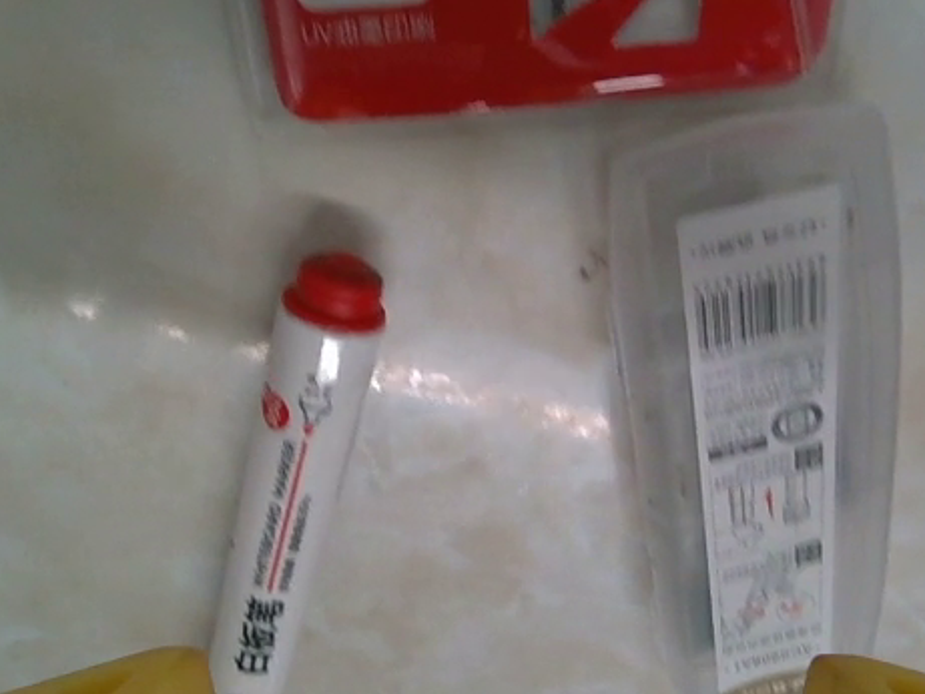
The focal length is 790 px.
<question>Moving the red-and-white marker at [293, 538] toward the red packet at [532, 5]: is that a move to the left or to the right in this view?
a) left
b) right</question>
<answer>b</answer>
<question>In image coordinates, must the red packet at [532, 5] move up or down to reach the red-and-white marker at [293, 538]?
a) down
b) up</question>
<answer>a</answer>
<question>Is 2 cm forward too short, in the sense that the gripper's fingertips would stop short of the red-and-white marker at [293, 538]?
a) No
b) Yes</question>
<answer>b</answer>
